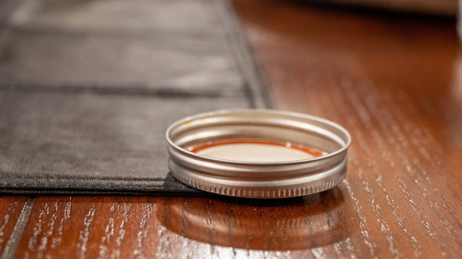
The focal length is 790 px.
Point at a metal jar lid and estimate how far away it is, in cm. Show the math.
Pixel: (258, 171)
Edge pixels: (169, 150), (345, 155)
Span in pixels = √((345 - 169)² + (155 - 150)²) = 176 px
Physical span ≈ 7.0 cm
Depth = focal length · physical span / span in pixels = 790 · 7.0 / 176 = 31.4 cm
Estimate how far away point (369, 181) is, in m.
0.342
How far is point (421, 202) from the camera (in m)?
0.321
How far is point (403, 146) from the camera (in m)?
0.390
